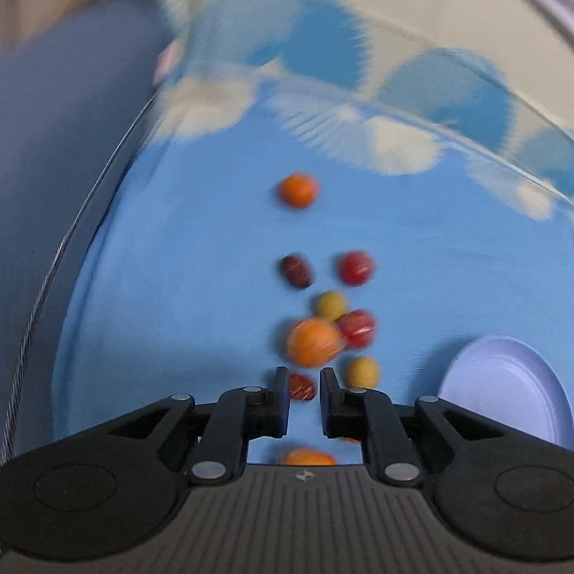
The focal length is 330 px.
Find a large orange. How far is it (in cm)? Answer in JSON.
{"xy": [313, 342], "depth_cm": 23.5}
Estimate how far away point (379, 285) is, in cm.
31.6
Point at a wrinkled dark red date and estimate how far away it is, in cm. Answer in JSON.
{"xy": [301, 387], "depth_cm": 23.2}
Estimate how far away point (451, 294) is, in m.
0.333
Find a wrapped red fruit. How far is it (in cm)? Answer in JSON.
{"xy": [357, 328], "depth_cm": 25.9}
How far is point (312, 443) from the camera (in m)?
0.225
